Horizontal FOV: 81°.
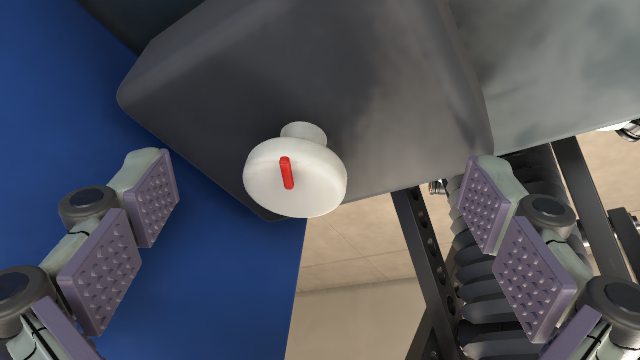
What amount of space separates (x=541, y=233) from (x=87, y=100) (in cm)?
16.5

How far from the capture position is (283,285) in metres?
0.220

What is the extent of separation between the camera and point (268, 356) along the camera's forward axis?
0.195m

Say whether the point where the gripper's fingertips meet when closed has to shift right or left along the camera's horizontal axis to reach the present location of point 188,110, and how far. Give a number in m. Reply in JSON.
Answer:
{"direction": "left", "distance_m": 0.048}

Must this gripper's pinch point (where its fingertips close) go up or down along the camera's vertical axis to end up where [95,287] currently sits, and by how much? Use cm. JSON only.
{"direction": "down", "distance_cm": 2.8}

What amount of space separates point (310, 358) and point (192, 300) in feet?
6.996

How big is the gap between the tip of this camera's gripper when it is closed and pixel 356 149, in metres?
0.018

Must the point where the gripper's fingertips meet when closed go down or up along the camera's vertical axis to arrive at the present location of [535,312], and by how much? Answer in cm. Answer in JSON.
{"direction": "down", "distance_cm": 3.5}

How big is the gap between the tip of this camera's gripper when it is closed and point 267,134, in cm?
2.6

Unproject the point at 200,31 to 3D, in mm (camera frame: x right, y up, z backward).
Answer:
(-38, 48, -120)

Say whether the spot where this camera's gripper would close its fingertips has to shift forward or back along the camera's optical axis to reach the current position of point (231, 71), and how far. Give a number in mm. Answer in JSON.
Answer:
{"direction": "back", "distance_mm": 18}

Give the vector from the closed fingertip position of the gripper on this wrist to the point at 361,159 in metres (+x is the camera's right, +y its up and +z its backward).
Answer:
(0.017, 0.007, -0.009)

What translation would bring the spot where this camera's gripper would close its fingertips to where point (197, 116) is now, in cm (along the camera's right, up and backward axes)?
(-4.6, 2.2, -0.1)

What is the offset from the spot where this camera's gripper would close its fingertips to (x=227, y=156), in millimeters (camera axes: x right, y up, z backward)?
(-38, 9, -18)

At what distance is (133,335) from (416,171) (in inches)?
4.93

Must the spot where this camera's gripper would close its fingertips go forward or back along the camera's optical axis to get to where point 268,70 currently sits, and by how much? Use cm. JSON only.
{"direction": "back", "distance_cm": 2.0}

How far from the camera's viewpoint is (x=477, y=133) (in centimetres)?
13.3

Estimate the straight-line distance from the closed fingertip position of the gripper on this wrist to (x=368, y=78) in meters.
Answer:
0.041

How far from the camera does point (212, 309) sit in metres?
0.173

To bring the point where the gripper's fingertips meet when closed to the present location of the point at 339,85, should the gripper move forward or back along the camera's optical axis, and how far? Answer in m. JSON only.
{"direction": "back", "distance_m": 0.019}
